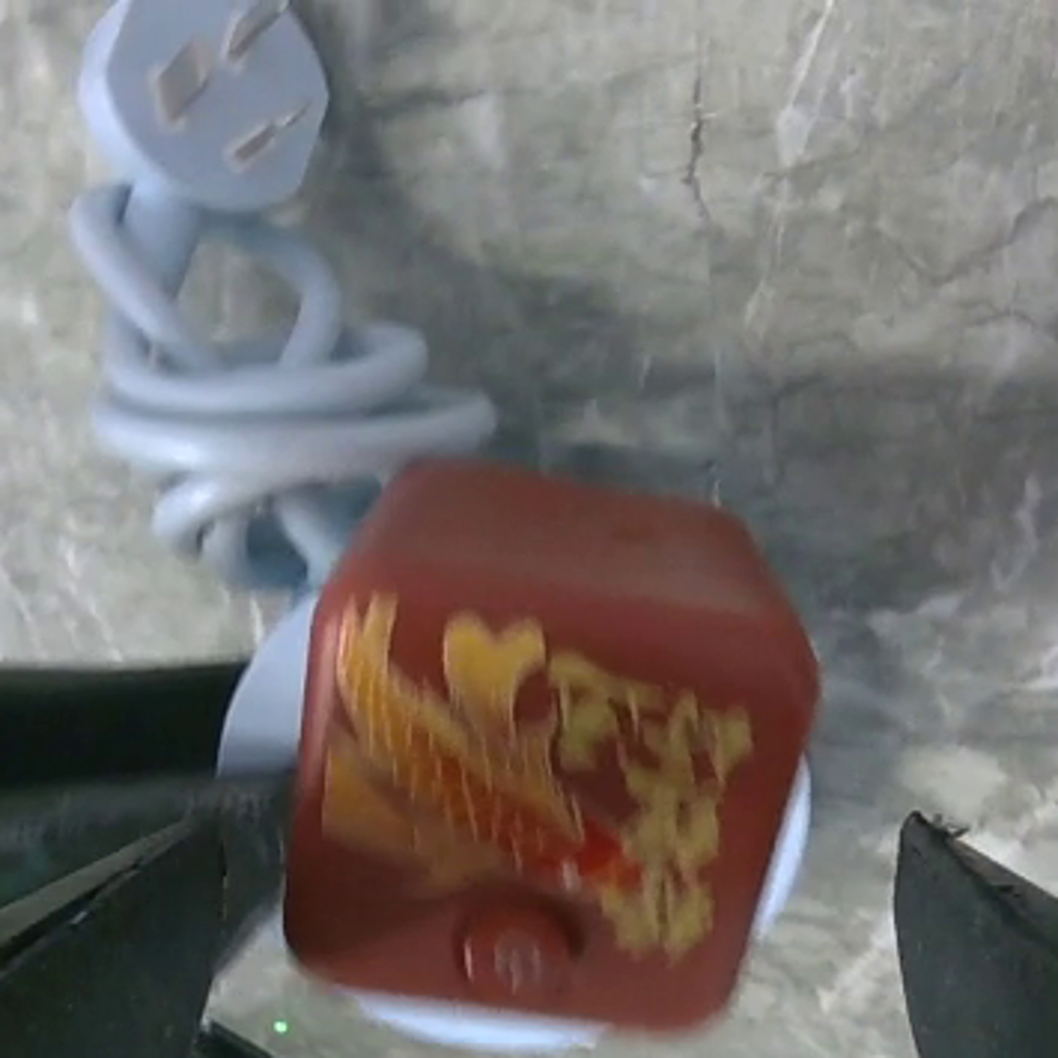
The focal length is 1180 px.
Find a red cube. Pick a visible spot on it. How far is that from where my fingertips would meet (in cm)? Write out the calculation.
Where the fingertips would meet: at (552, 849), depth ≈ 14.9 cm
Red cube: at (555, 722), depth ≈ 12.6 cm
Forward = object depth − fingertip depth = 12.6 − 14.9 = -2.3 cm
Right of the fingertips ≈ 0.1 cm
Down from the fingertips ≈ -1.6 cm
Distance = √(forward² + right² + down²) = √((-2.3)² + 0.1² + (-1.6)²) = 2.8 cm
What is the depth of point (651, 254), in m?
0.18
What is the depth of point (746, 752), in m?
0.13
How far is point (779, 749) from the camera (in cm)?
12.7
